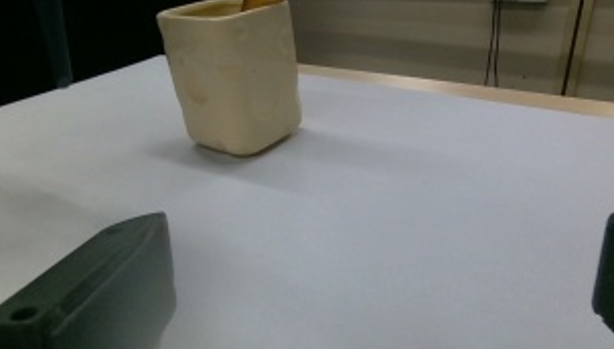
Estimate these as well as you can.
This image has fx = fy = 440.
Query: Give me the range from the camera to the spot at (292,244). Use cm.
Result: 25.6 cm
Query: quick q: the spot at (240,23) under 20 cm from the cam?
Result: nope
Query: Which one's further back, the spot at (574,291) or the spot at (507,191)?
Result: the spot at (507,191)
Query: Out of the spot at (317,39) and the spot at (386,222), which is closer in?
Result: the spot at (386,222)
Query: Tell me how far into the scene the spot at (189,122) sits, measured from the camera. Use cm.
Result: 37.3 cm
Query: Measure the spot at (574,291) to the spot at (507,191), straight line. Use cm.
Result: 9.3 cm
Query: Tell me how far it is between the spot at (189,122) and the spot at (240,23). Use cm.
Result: 10.0 cm
